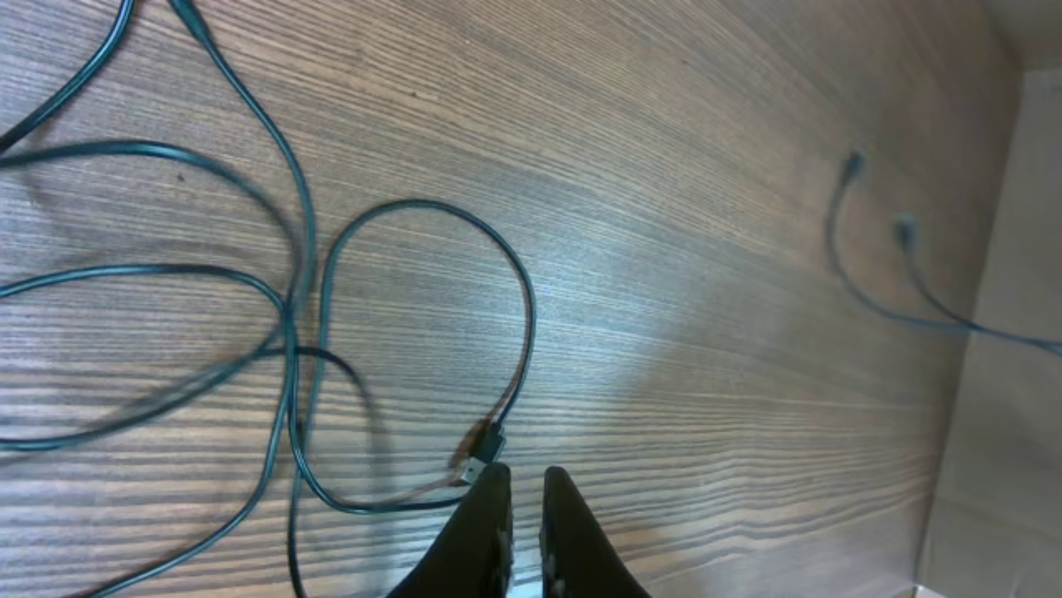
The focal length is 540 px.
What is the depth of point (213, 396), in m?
0.214
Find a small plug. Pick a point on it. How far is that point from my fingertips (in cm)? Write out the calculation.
Where the fingertips would meet: pixel (526, 491), depth ≈ 9.5 cm
Small plug: pixel (488, 446), depth ≈ 29.6 cm
Ahead = object depth - fingertip depth = 29.6 - 9.5 = 20.1 cm
Right of the fingertips ≈ -2.3 cm
Down from the fingertips ≈ 4.6 cm
Distance = √(ahead² + right² + down²) = √(20.1² + (-2.3)² + 4.6²) = 20.7 cm
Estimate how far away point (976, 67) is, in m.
0.675
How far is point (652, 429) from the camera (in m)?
0.384
